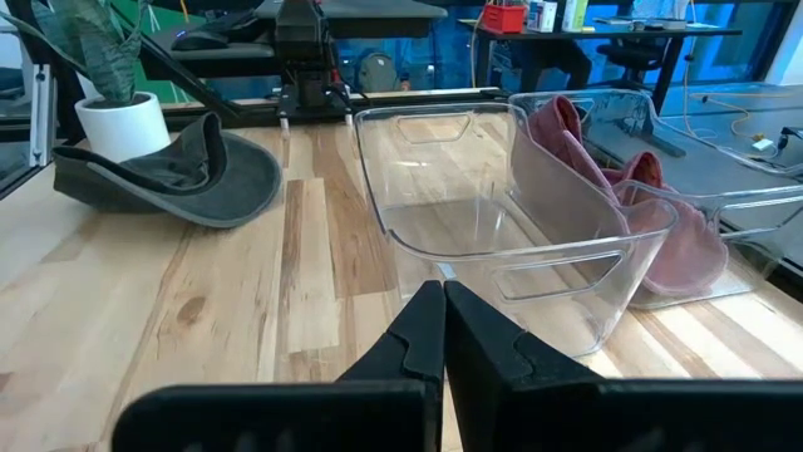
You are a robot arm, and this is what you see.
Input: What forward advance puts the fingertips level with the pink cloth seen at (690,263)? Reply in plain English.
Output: The forward offset of the pink cloth seen at (690,263) from the gripper's fingertips along the gripper's pointing direction is 21.0 cm.
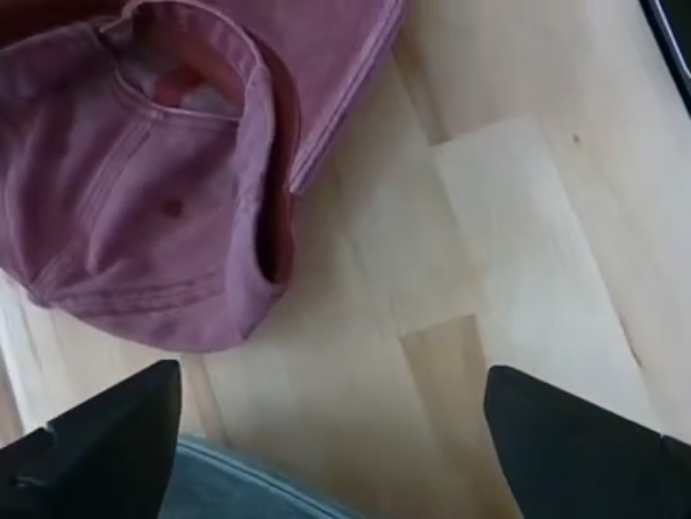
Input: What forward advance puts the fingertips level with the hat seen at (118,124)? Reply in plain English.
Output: The forward offset of the hat seen at (118,124) from the gripper's fingertips along the gripper's pointing direction is 16.6 cm.
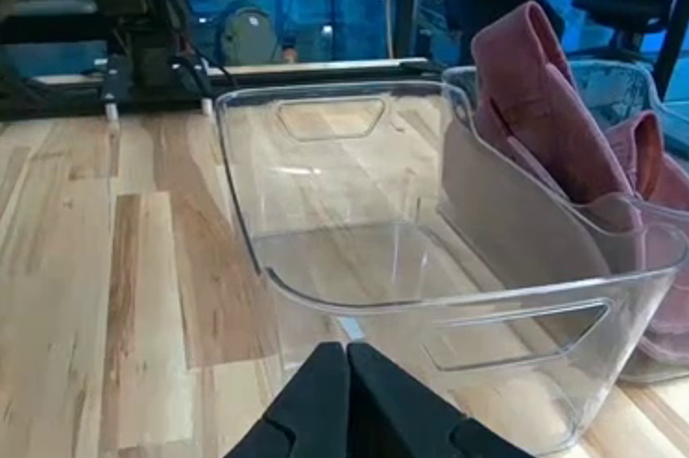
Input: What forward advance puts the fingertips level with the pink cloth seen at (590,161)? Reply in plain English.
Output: The forward offset of the pink cloth seen at (590,161) from the gripper's fingertips along the gripper's pointing direction is 20.4 cm.
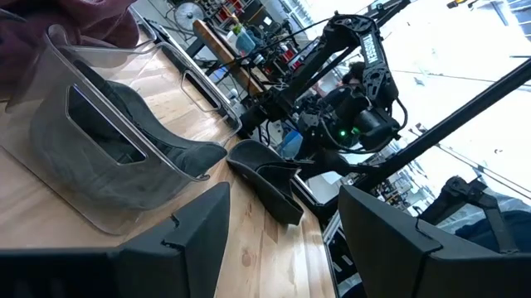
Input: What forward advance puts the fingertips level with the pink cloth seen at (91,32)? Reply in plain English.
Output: The forward offset of the pink cloth seen at (91,32) from the gripper's fingertips along the gripper's pointing direction is 20.0 cm.
